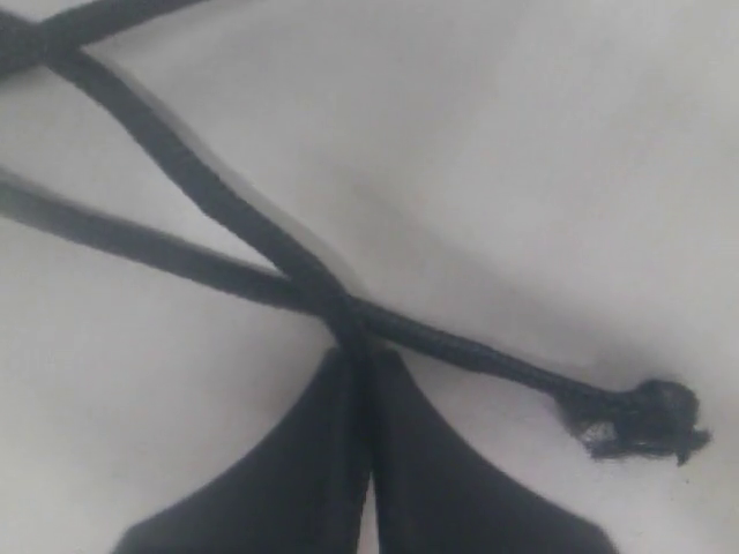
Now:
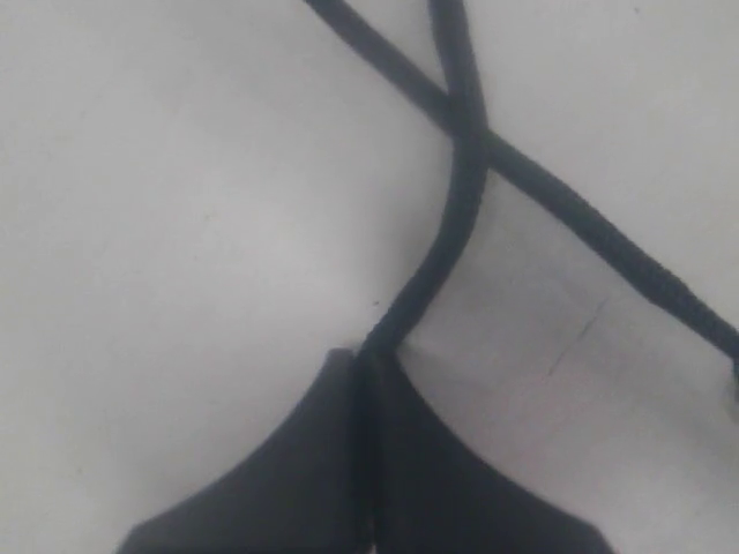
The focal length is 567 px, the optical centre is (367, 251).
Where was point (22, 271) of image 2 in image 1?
out of view
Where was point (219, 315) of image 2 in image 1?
out of view
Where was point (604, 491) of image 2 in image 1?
out of view
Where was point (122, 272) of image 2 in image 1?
out of view
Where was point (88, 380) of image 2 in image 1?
out of view
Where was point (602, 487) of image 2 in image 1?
out of view
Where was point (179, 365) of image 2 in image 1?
out of view
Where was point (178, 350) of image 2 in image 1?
out of view
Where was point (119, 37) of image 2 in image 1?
out of view
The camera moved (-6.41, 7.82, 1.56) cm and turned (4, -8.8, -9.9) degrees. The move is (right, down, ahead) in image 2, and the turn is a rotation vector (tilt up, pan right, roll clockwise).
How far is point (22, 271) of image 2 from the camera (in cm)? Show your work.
Same point in image 1: out of view, so can't triangulate
Estimated depth ≈ 12.9 cm
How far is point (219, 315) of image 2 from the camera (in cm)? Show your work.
Same point in image 1: out of view, so can't triangulate
Estimated depth ≈ 12.2 cm
